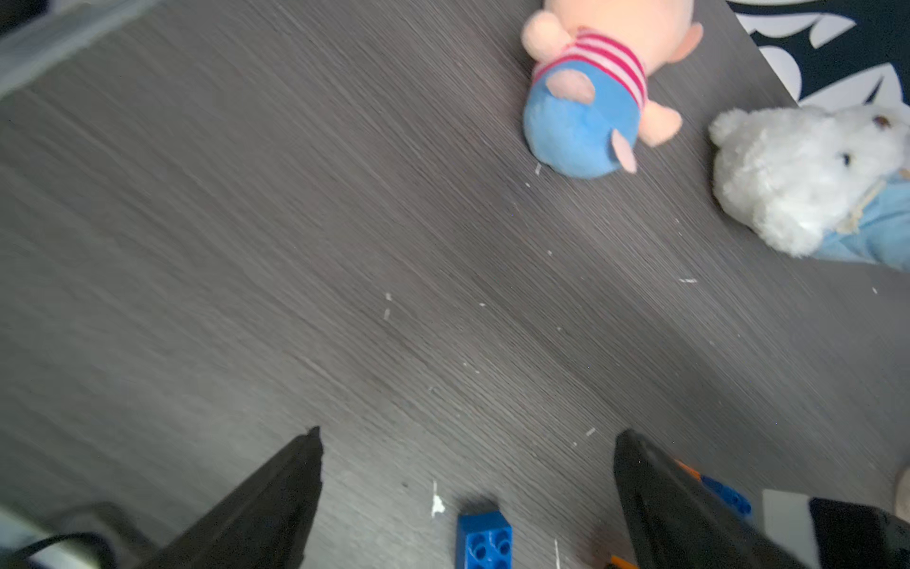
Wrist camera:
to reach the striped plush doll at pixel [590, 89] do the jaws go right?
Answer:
yes
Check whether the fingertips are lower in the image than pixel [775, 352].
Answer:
yes
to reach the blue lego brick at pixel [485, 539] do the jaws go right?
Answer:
yes
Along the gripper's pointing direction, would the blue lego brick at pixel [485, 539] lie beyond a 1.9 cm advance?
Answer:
yes
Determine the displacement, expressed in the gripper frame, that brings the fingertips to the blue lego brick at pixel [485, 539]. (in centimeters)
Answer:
1.5 cm right, 13.6 cm down, 4.3 cm forward
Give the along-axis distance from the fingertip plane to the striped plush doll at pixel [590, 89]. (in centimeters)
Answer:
roughly 15.8 cm
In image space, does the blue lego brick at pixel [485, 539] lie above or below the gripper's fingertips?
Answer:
below
